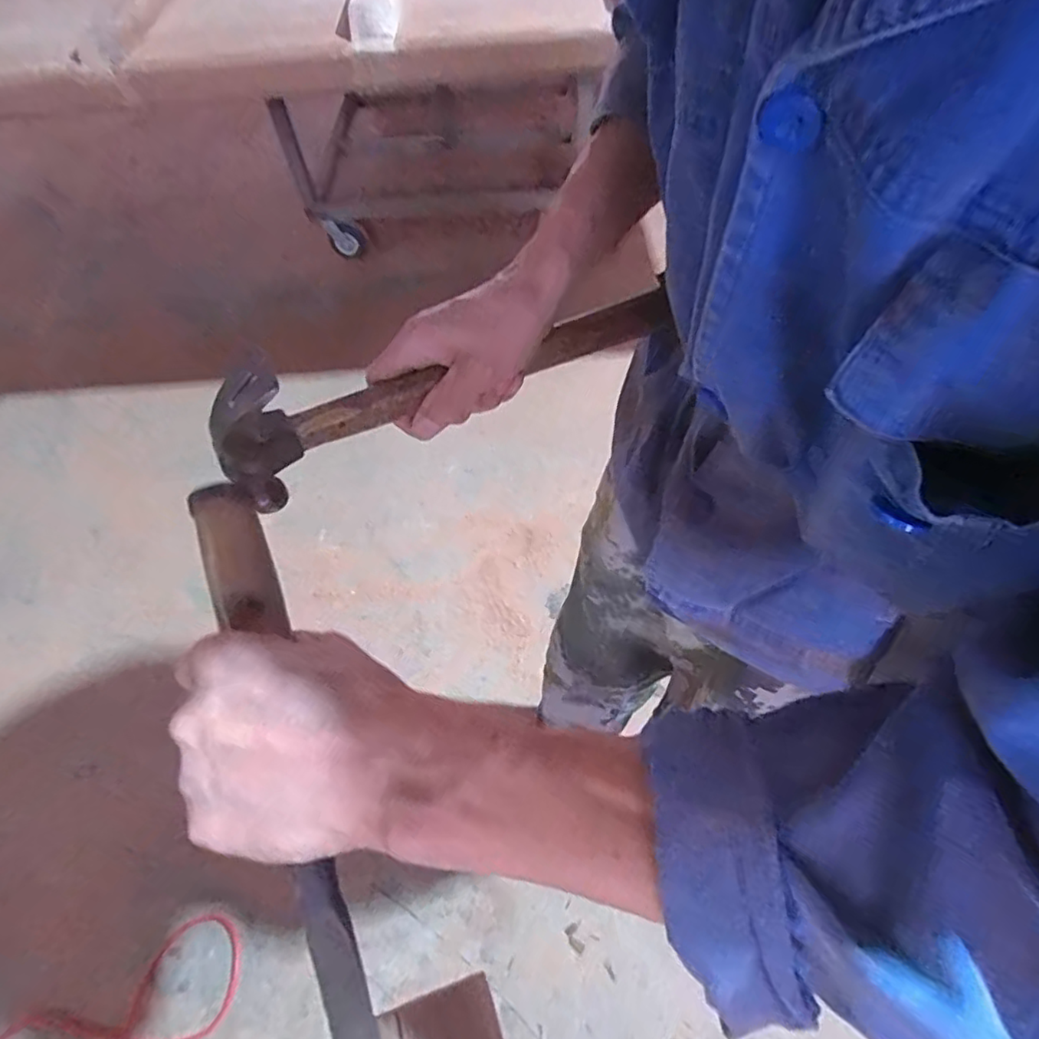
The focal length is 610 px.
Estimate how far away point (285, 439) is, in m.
0.381
